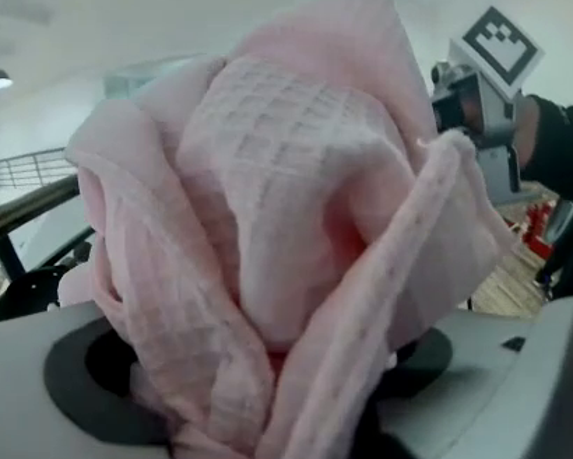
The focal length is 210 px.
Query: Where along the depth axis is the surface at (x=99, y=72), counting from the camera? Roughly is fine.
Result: 2.01 m
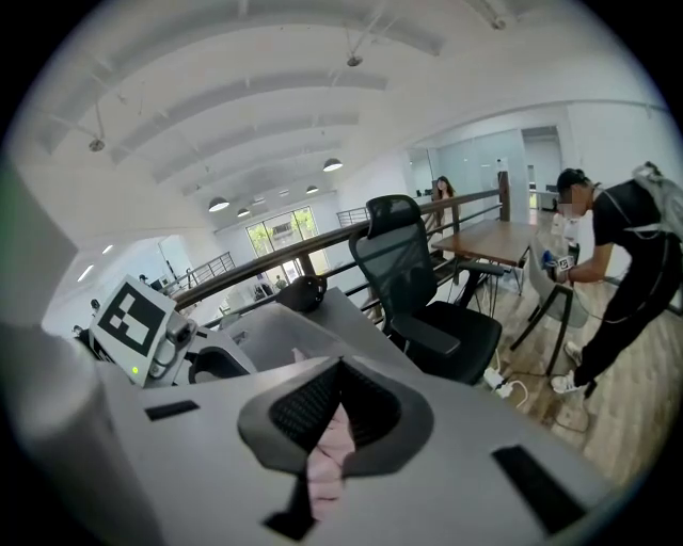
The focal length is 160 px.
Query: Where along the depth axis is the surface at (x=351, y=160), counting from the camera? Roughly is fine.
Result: 4.68 m
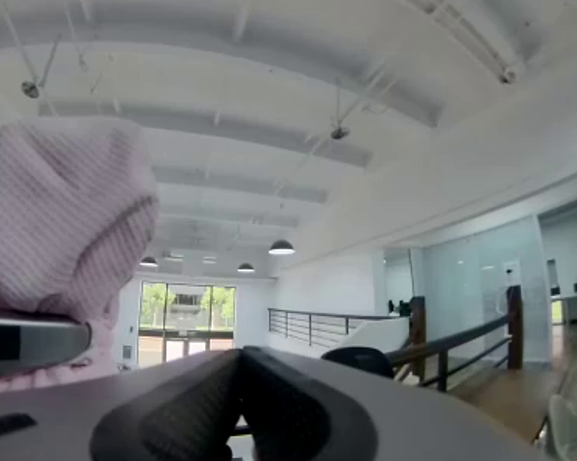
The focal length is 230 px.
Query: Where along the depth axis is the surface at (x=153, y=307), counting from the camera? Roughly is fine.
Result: 5.40 m
